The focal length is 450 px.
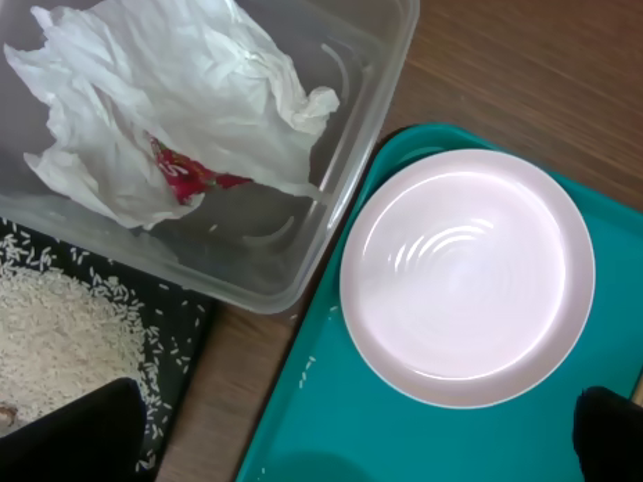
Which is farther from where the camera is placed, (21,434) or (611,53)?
(611,53)

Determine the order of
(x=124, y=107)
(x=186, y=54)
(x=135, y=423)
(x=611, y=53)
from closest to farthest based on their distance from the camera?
1. (x=135, y=423)
2. (x=124, y=107)
3. (x=186, y=54)
4. (x=611, y=53)

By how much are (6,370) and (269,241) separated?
0.203 m

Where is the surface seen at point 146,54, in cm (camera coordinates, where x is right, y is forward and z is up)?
(-9.9, 26.8, 10.7)

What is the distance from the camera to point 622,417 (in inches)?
2.94

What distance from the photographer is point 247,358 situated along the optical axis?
1.111 feet

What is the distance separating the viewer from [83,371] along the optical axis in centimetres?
33.0

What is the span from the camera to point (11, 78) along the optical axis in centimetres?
32.0

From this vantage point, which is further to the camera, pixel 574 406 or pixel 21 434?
pixel 574 406

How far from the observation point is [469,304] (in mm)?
330

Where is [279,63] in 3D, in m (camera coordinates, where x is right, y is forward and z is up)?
(-0.026, 0.291, 0.113)

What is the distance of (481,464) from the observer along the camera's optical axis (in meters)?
0.344

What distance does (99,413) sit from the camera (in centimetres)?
8.3

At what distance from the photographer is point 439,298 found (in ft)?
1.081

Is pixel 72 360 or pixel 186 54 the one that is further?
pixel 72 360

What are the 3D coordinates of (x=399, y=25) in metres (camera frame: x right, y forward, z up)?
(0.039, 0.220, 0.106)

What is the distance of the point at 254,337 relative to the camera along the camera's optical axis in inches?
13.28

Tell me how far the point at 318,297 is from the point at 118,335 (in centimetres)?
14.3

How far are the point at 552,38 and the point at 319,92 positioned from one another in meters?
0.186

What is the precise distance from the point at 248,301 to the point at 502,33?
264 mm

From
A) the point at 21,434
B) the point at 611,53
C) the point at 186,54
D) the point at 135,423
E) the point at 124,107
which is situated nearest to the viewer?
the point at 21,434

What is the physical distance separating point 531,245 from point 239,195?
8.50 inches

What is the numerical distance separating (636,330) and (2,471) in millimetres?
402
